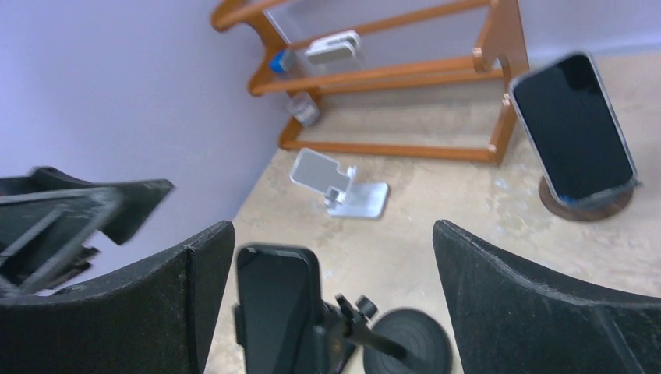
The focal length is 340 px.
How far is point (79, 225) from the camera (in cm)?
21.7
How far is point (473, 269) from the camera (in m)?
0.107
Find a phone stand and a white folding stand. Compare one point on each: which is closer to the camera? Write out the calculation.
Phone stand: pixel (604, 210), depth ≈ 38.1 cm
White folding stand: pixel (354, 199), depth ≈ 59.8 cm
Depths: 38.1 < 59.8
Answer: phone stand
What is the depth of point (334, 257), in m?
0.561
